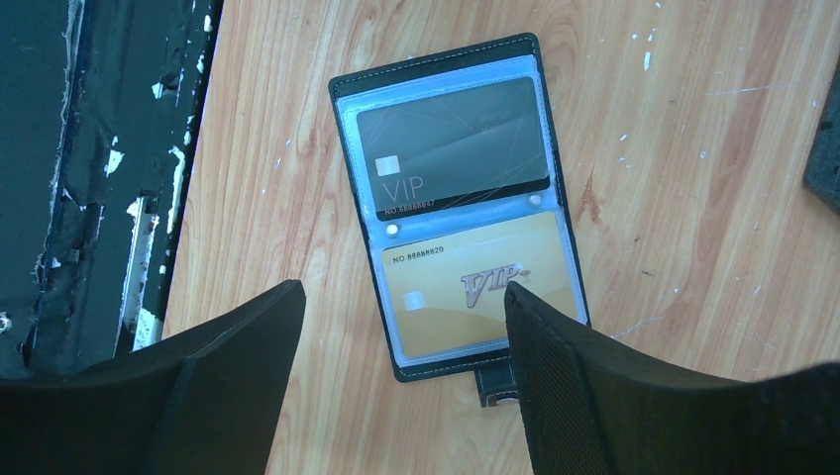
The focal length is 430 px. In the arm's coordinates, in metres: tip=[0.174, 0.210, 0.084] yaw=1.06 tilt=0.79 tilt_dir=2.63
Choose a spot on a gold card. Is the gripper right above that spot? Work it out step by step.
Gold card: at (450, 272)
Where the gripper would land: (404, 267)
Offset right in the picture ≈ 0.022 m
Offset up in the picture ≈ -0.003 m
Picture right, in the arm's axes = (cos(yaw), sin(yaw)) = (cos(1.06), sin(1.06)) = (0.489, 0.872)
Picture up, in the arm's axes = (-sin(yaw), cos(yaw)) = (-0.872, 0.489)
Move = offset right * picture right + offset up * picture up = 0.022 * (0.489, 0.872) + (-0.003) * (-0.872, 0.489) = (0.013, 0.018) m
Goal = tip + move = (0.174, 0.210) + (0.013, 0.018) = (0.187, 0.228) m
Distance to move = sqrt(0.013^2 + 0.018^2) = 0.022 m
Lined up (within 0.02 m)? 0.022 >= 0.02, so no
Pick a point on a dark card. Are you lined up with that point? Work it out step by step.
Dark card: at (453, 147)
Where the gripper would land: (404, 267)
Offset right in the picture ≈ 0.024 m
Offset up in the picture ≈ 0.057 m
Picture right, in the arm's axes = (cos(yaw), sin(yaw)) = (cos(1.06), sin(1.06)) = (0.489, 0.872)
Picture up, in the arm's axes = (-sin(yaw), cos(yaw)) = (-0.872, 0.489)
Move = offset right * picture right + offset up * picture up = 0.024 * (0.489, 0.872) + 0.057 * (-0.872, 0.489) = (-0.038, 0.049) m
Goal = tip + move = (0.174, 0.210) + (-0.038, 0.049) = (0.136, 0.259) m
Distance to move = sqrt((-0.038)^2 + 0.049^2) = 0.062 m
Lined up (within 0.02 m)? 0.062 >= 0.02, so no
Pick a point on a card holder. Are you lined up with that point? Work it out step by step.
Card holder: at (445, 121)
Where the gripper would land: (404, 267)
Offset right in the picture ≈ 0.020 m
Offset up in the picture ≈ 0.070 m
Picture right, in the arm's axes = (cos(yaw), sin(yaw)) = (cos(1.06), sin(1.06)) = (0.489, 0.872)
Picture up, in the arm's axes = (-sin(yaw), cos(yaw)) = (-0.872, 0.489)
Move = offset right * picture right + offset up * picture up = 0.020 * (0.489, 0.872) + 0.070 * (-0.872, 0.489) = (-0.051, 0.052) m
Goal = tip + move = (0.174, 0.210) + (-0.051, 0.052) = (0.123, 0.262) m
Distance to move = sqrt((-0.051)^2 + 0.052^2) = 0.073 m
Lined up (within 0.02 m)? 0.073 >= 0.02, so no
